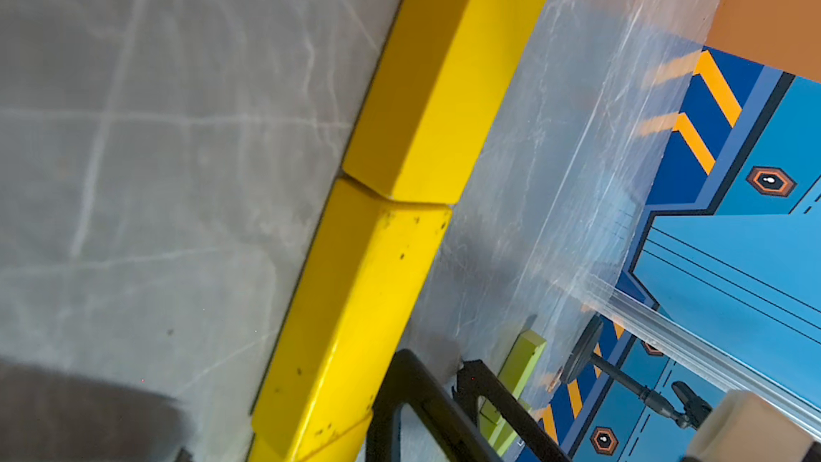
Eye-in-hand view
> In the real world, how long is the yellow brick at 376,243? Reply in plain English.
I'd guess 6.0cm.
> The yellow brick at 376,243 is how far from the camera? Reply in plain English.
That's 9.5cm.
